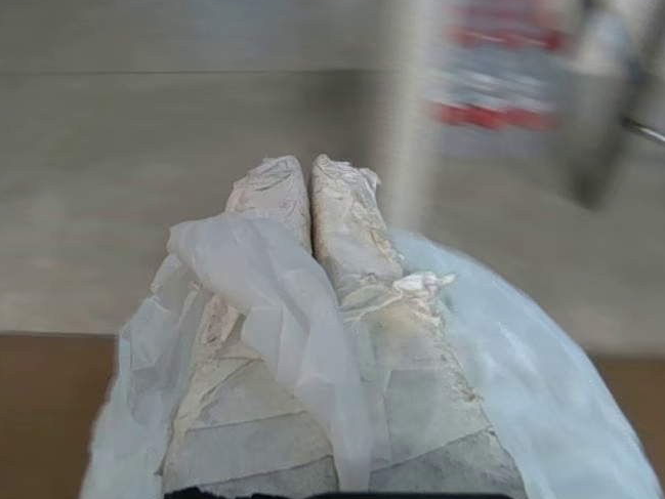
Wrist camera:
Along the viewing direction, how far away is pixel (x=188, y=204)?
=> 102.7 centimeters, roughly.
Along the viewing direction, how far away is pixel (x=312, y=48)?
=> 133.5 centimeters, roughly.
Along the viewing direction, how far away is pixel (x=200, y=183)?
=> 106.2 centimeters, roughly.
